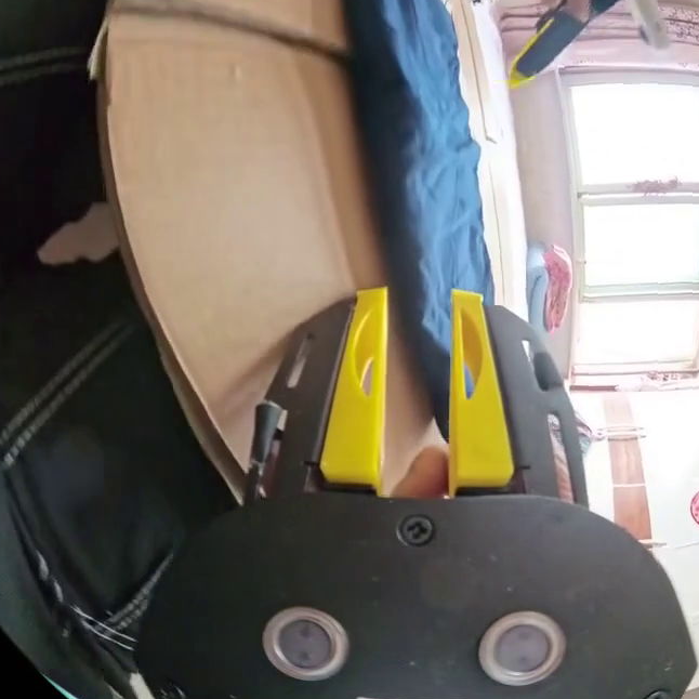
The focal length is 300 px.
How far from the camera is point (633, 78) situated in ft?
4.53

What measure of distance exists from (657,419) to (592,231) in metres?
2.42

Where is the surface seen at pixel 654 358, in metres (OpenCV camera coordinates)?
(4.158, 0.346, 2.814)

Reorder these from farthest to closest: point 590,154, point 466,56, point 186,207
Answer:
point 590,154
point 466,56
point 186,207

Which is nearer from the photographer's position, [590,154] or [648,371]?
[590,154]

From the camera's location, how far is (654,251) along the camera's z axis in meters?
2.25

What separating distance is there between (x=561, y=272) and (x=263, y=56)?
10.182ft

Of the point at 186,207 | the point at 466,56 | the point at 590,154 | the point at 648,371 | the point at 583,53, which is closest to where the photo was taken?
the point at 186,207

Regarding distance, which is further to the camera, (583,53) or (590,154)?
(590,154)

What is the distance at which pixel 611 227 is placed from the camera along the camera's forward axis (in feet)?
7.98

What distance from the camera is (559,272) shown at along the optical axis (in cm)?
237.6

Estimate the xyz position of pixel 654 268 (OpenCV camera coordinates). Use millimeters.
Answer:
(3670, -838, 2334)

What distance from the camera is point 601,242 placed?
2586 mm

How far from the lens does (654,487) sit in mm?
1763

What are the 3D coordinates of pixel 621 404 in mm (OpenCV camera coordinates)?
(3279, 852, 2744)

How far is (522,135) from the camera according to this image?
2360 mm

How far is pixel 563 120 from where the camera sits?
204.2cm

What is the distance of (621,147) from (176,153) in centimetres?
414.1

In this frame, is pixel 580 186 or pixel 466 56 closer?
pixel 466 56

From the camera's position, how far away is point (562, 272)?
2.37 metres

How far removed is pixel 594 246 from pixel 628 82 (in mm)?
2107

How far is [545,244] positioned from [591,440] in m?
2.31

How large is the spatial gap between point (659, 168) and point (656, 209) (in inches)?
20.33
